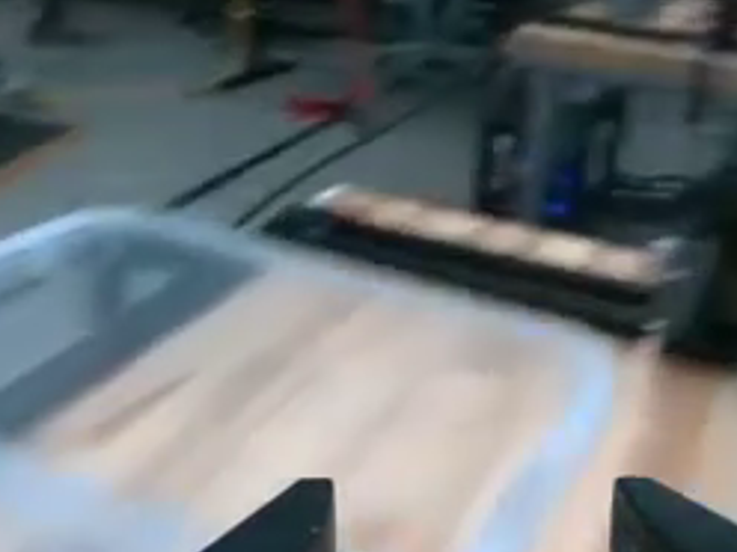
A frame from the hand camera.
Check which of the spot at (x=301, y=146) and the spot at (x=411, y=360) is farther from the camera. Return JSON.
Answer: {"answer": "spot at (x=301, y=146)"}
Estimate the camera's range to the spot at (x=569, y=256). (Unit: mm) Return JSON.
Answer: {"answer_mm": 838}
In three-dimensional space, how far apart are the spot at (x=569, y=256) and the spot at (x=298, y=363)? (Unit: mm) Return JSON.
Answer: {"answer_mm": 306}
Need depth of the spot at (x=367, y=241) from the camera. (Unit: mm) Return JSON.
Answer: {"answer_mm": 836}
